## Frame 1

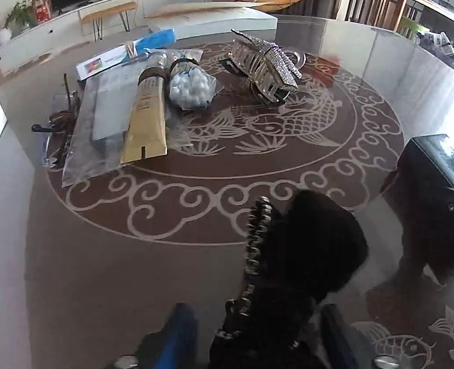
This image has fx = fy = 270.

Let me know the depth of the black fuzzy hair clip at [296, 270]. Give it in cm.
9.6

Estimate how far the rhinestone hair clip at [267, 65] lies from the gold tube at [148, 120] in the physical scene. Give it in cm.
12.1

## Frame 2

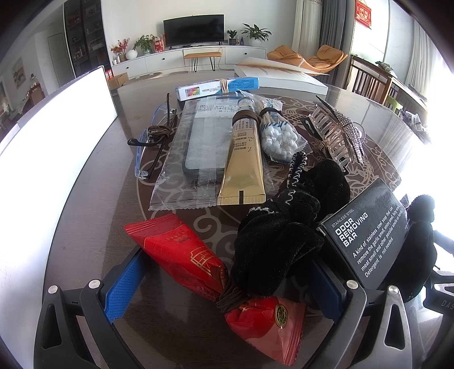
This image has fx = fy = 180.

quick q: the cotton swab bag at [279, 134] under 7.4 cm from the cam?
no

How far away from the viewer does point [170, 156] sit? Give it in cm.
17.1

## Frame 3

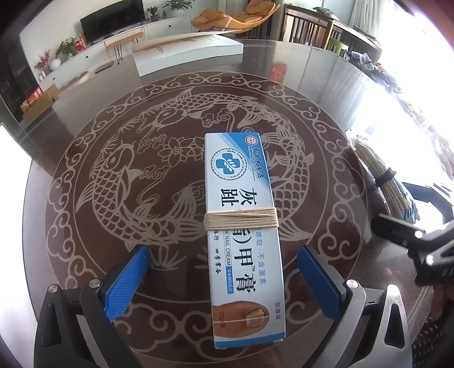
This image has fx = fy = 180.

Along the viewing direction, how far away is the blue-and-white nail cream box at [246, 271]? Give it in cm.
8.5

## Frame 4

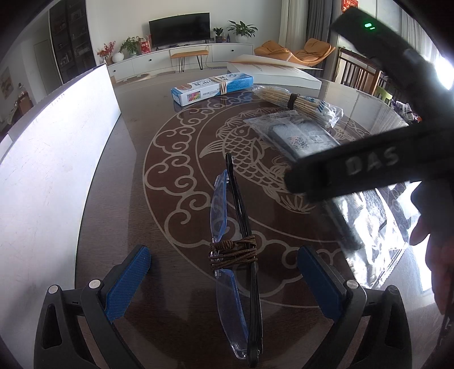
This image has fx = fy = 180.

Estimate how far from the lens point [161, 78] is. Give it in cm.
37.7

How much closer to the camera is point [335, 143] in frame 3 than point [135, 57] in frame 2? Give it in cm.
182.1

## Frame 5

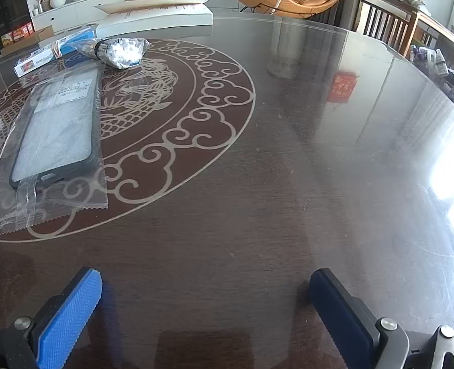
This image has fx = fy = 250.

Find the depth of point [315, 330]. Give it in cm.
10.8

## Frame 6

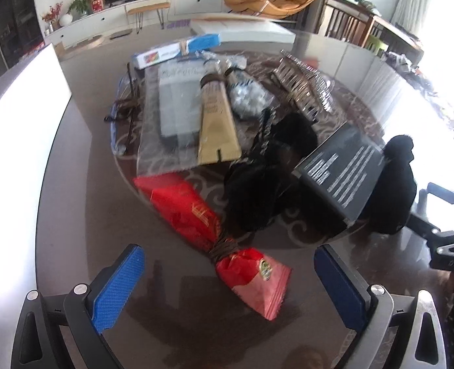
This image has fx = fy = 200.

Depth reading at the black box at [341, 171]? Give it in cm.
14.5

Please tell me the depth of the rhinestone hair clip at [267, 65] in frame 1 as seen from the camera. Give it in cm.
23.8

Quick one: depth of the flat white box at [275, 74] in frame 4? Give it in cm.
31.2

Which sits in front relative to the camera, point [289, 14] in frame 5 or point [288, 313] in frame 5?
point [288, 313] in frame 5

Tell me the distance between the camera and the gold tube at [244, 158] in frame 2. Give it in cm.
14.3

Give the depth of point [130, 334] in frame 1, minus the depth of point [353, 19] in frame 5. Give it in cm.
-156.7

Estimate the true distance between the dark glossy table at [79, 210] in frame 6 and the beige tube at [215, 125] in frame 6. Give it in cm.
15.0

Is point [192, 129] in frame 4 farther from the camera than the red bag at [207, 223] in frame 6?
yes

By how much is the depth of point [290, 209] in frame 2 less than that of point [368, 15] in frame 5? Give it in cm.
140.8

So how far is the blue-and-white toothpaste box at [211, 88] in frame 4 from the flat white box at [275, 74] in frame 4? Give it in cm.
17.6

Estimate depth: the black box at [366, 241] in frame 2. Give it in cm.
8.4

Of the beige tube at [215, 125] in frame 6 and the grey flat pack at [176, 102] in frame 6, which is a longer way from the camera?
grey flat pack

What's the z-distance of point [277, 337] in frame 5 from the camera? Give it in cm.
10.7

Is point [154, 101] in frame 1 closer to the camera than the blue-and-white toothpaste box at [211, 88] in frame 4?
yes

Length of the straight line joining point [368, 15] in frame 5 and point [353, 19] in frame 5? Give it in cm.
20.2

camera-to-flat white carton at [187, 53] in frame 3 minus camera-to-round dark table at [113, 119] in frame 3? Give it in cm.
5.5

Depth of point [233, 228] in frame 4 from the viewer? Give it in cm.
13.2

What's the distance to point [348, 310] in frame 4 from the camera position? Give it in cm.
4.4

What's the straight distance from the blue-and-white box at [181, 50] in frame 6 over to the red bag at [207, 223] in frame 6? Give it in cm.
28.5

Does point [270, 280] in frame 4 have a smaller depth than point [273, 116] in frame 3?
yes

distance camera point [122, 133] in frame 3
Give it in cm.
16.6

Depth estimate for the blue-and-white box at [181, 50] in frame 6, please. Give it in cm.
26.4

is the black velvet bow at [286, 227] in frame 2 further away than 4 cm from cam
yes

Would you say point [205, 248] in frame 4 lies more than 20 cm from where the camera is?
no

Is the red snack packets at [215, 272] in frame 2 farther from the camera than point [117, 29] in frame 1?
no

